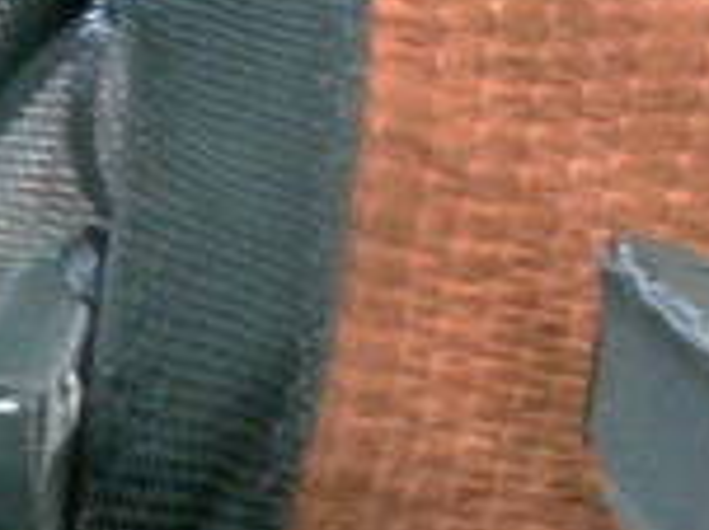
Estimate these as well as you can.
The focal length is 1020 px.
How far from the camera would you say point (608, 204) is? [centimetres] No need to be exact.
It's 15 centimetres away.
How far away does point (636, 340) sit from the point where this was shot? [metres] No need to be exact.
0.10 metres from the camera.
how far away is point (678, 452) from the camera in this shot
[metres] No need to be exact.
Somewhere near 0.09 metres.
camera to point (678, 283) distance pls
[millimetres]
Roughly 95 millimetres.
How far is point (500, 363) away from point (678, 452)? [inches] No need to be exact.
The distance is about 2 inches.
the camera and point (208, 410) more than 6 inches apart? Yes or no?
No
